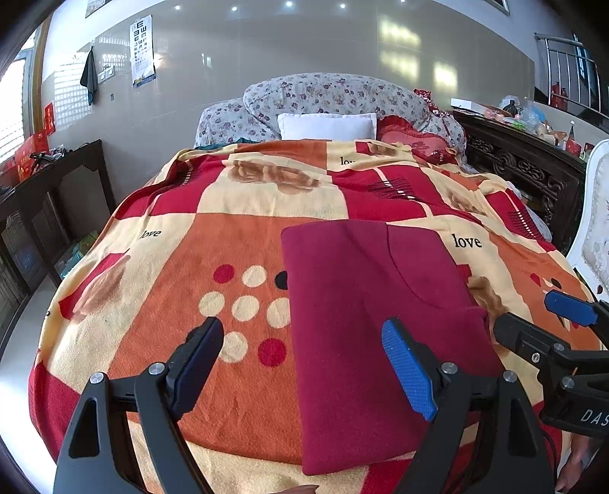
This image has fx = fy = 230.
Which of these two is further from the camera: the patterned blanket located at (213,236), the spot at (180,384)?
the patterned blanket located at (213,236)
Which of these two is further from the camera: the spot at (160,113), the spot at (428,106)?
the spot at (160,113)
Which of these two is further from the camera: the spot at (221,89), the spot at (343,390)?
the spot at (221,89)
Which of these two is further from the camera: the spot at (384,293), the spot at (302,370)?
the spot at (384,293)
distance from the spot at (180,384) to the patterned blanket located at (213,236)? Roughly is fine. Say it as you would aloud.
twelve inches
